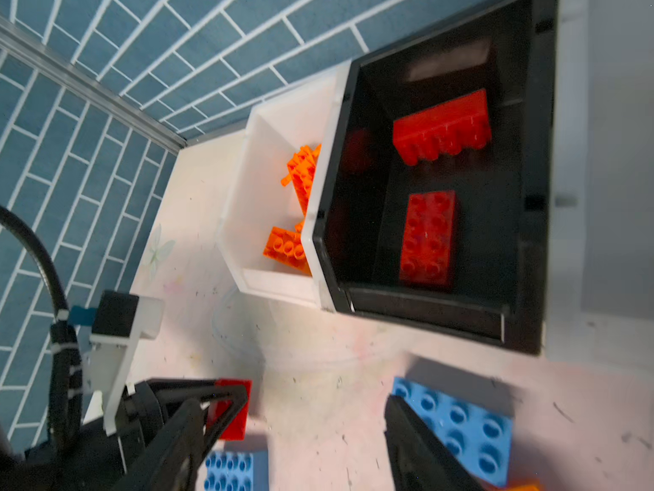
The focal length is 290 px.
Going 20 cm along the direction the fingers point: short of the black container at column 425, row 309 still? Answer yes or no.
No.
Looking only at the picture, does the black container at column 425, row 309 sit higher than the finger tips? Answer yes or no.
Yes.
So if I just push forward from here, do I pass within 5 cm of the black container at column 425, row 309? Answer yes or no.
No.
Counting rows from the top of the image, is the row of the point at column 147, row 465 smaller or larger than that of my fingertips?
Larger.
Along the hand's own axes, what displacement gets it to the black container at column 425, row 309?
8.5 cm right, 2.3 cm down and 7.9 cm forward.
